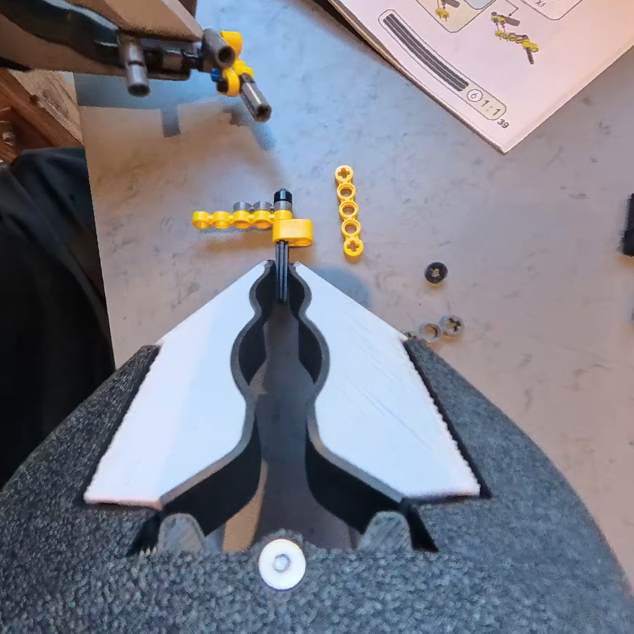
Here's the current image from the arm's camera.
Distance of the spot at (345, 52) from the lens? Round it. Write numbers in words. Eighteen centimetres.
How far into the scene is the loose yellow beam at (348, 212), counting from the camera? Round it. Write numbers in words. Sixteen centimetres.
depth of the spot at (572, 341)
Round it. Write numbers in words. Fifteen centimetres.
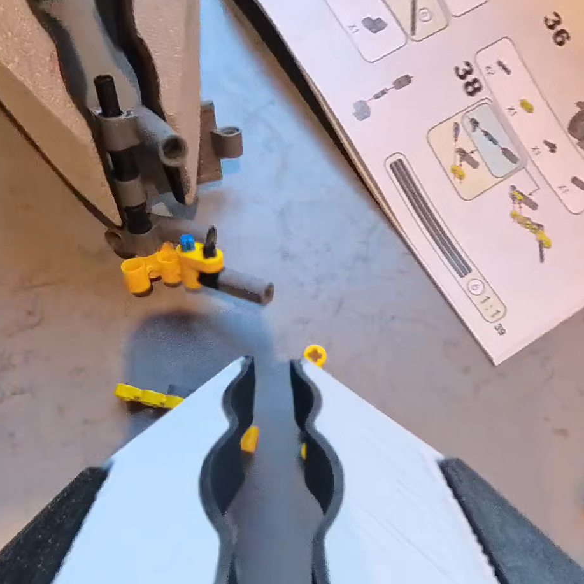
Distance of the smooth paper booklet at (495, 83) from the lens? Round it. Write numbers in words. Twenty-two centimetres.
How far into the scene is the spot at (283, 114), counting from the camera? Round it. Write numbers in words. Twenty-one centimetres.
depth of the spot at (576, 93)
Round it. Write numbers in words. Twenty-two centimetres.
